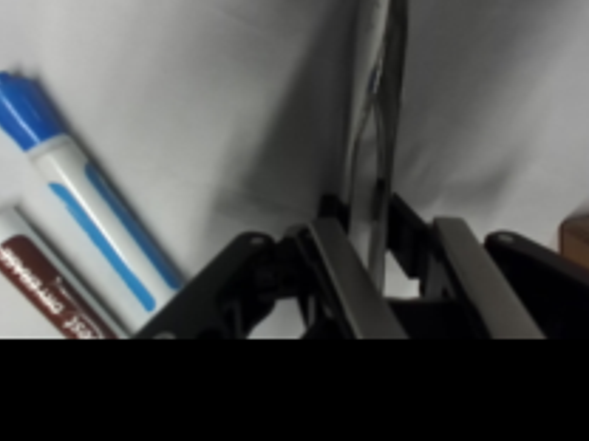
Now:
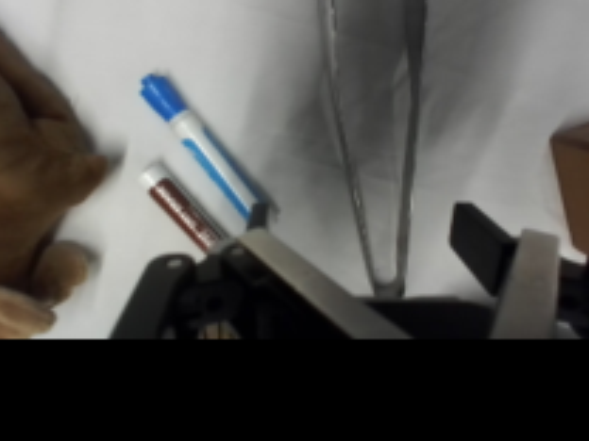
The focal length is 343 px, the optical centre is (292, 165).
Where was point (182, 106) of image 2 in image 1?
[57, 126]
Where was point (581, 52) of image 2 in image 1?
out of view
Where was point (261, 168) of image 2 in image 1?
[180, 230]
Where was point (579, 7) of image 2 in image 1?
out of view
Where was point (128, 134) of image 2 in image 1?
out of view
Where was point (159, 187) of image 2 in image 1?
[6, 250]
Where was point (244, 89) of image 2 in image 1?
[162, 113]
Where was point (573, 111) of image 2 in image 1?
out of view
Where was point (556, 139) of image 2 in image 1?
[566, 228]
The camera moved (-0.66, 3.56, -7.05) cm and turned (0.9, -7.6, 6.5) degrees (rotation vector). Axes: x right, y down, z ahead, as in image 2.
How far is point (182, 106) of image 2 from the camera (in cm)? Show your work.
Same point in image 1: (57, 126)
Lens distortion: small
With the camera's turn undone = (57, 126) rotated by (-0.9, 7.6, -6.5) degrees = (116, 157)
Disparity in x = 116 − 182 = -66 px
Pixels from centre = 116 − 292 = -176 px
Depth = (focal length × move right − pixels from centre × move ahead) ÷ disparity = (343 × (-0.66) − (-176) × (-7.05)) ÷ (-66) = (-226.38 − 1240.8) ÷ (-66) = -1467.18 ÷ (-66) = 22.2 cm
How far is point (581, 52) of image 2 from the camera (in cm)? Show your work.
Same point in image 1: out of view, so can't triangulate
Depth by eye ≈ 21.8 cm
